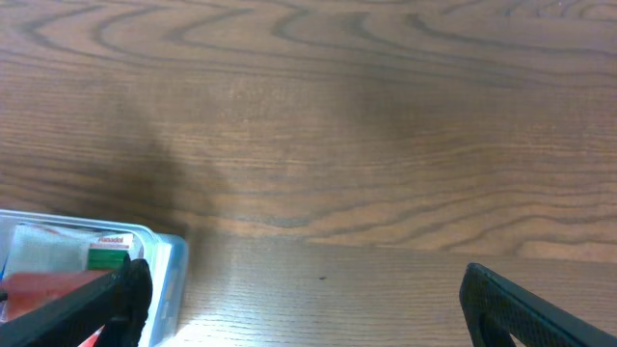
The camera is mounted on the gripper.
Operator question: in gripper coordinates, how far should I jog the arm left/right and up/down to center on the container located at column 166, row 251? left 14.0 cm, down 12.9 cm
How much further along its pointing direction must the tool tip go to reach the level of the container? 17.7 cm
